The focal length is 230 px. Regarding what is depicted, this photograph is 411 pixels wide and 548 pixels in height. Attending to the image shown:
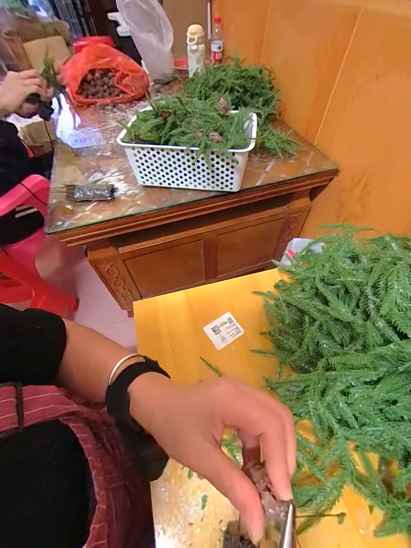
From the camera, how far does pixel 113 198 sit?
1.924 feet

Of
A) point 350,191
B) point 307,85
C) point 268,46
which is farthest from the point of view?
point 307,85

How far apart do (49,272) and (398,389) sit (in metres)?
1.512

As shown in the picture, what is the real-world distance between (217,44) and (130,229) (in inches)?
54.18

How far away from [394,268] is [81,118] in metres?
1.289

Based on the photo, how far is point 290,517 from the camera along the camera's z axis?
0.129m

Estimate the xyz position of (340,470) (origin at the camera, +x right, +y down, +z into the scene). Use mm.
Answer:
(155, 227, 264)

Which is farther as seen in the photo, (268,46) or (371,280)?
(268,46)

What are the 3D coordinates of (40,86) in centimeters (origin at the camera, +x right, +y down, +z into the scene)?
(-39.7, -45.2, 55.3)

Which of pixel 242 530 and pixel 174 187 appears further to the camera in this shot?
pixel 174 187

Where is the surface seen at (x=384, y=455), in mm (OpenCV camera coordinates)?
(229, 232, 294)

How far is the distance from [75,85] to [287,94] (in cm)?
101.9

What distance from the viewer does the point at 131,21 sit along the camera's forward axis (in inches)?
39.78

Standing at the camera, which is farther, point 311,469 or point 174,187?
point 174,187

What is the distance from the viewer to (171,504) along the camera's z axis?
282 millimetres

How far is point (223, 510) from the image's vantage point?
0.278m

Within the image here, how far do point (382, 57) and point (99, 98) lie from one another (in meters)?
1.029

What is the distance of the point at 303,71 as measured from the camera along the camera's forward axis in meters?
1.123

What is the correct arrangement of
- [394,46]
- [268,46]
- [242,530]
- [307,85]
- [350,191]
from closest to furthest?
1. [242,530]
2. [394,46]
3. [350,191]
4. [268,46]
5. [307,85]

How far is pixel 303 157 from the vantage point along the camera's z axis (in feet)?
2.257

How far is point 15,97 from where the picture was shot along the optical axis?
573 mm

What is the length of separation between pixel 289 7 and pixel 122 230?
1.013 meters

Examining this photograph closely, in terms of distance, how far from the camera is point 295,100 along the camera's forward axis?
126.9cm
